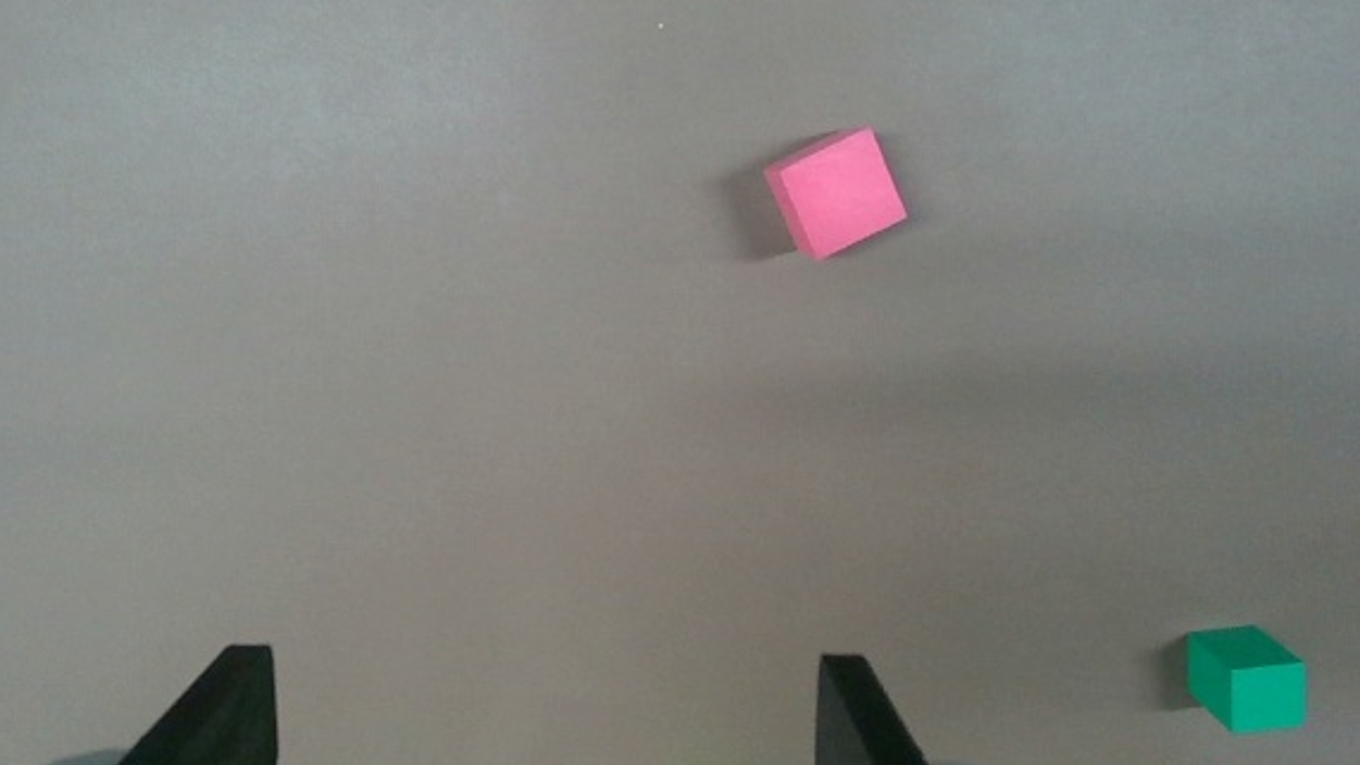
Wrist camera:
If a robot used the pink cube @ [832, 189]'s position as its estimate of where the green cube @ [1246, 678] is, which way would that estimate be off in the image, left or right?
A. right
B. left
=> B.
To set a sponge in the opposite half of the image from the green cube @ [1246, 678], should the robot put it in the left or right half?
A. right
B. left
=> B.
